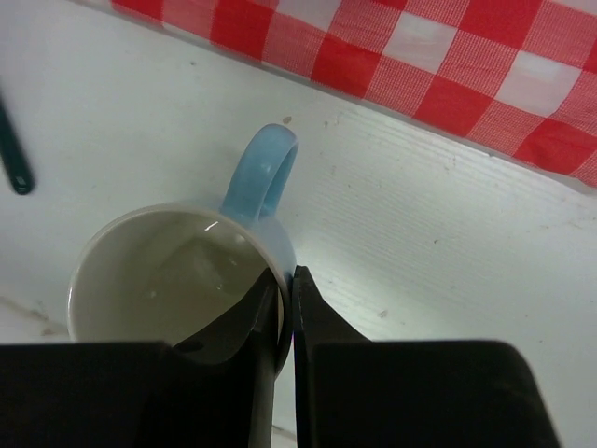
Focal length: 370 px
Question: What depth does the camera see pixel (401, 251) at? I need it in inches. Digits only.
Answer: 10

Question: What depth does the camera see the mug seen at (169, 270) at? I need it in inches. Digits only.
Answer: 7

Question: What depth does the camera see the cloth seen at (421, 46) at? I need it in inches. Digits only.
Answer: 8

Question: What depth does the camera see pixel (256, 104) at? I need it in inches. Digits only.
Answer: 9

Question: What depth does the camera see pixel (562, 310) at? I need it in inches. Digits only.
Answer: 9

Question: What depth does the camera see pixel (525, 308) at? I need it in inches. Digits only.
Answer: 10

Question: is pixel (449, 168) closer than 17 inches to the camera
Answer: yes

